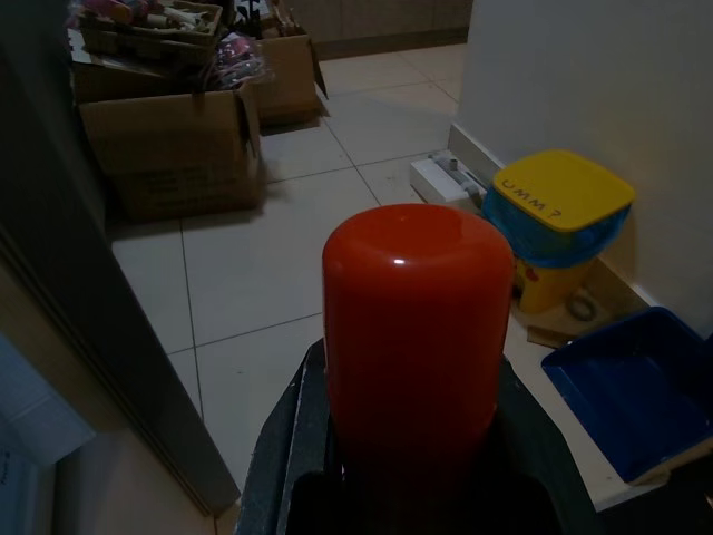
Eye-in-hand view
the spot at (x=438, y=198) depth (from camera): 47 inches
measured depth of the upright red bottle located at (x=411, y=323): 2 inches
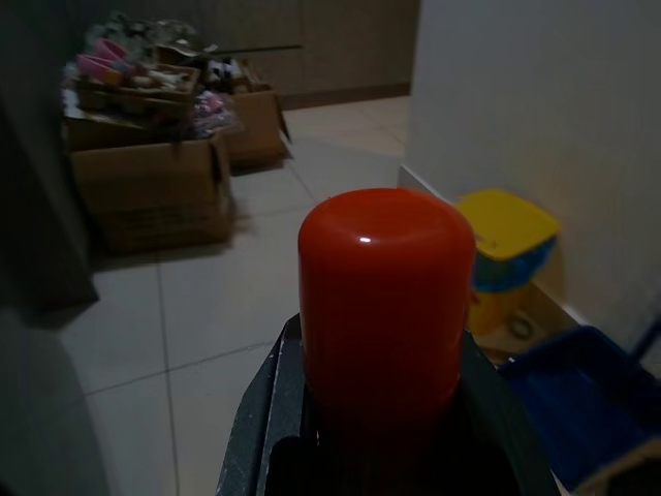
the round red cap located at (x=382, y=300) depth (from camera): 2 inches
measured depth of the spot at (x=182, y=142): 43 inches
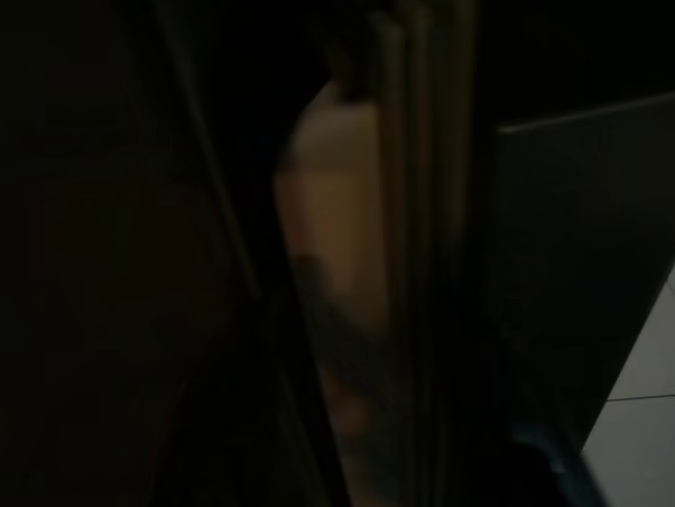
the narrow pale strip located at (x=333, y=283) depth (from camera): 4 inches
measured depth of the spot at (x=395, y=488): 5 inches
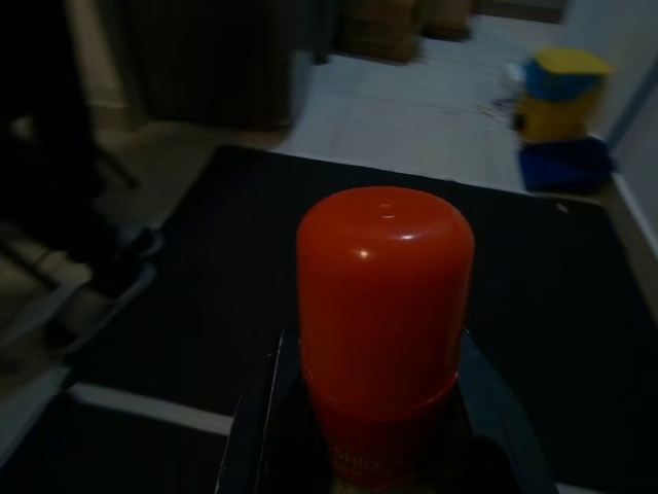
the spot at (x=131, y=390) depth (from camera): 32 inches
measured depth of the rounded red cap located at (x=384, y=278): 2 inches
